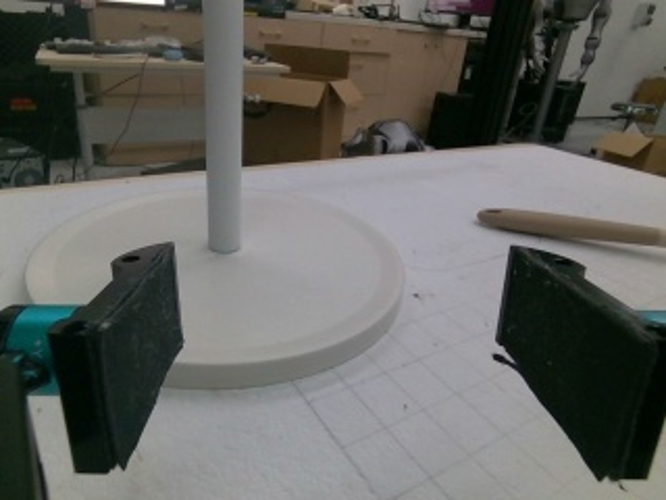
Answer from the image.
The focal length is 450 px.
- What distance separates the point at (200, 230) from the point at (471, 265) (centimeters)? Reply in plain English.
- A string stretched from the point at (200, 230) to the point at (471, 265) would measure 17.9 cm.
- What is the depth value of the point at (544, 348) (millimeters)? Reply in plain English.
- From the viewpoint of this photo, the point at (544, 348) is 92 mm away.
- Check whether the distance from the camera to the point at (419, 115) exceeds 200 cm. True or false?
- True
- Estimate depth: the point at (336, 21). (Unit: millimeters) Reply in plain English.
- The range from the camera to the point at (336, 21) is 2838 mm.
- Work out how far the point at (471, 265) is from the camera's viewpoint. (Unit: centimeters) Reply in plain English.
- The distance between the lens and the point at (471, 265) is 30.8 cm.
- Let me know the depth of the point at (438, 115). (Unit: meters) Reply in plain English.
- The range from the camera to the point at (438, 115) is 3.385 m.
